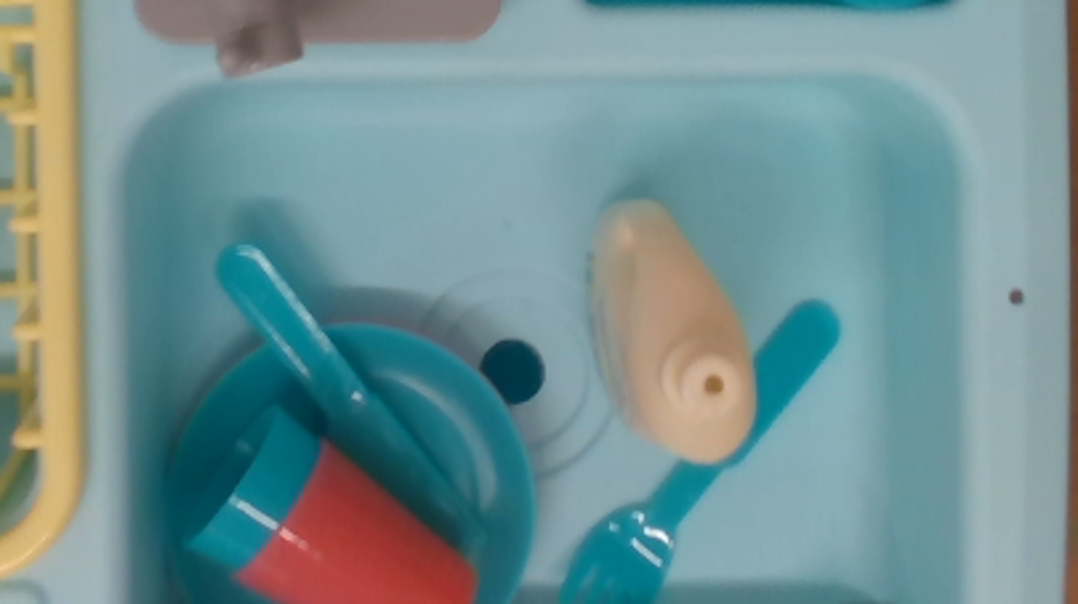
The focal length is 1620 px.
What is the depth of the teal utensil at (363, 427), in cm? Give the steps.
Real span ≈ 10.2 cm
Edge pixels: (221, 253), (464, 550)
Span in the image = √((464 − 221)² + (550 − 253)²) = 384 px
Depth = focal length × real span ÷ span in the image = 1620 × 10.2 ÷ 384 = 43.0 cm
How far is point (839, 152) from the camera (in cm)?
44.7
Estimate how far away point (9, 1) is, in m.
0.38
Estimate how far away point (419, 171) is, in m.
0.44
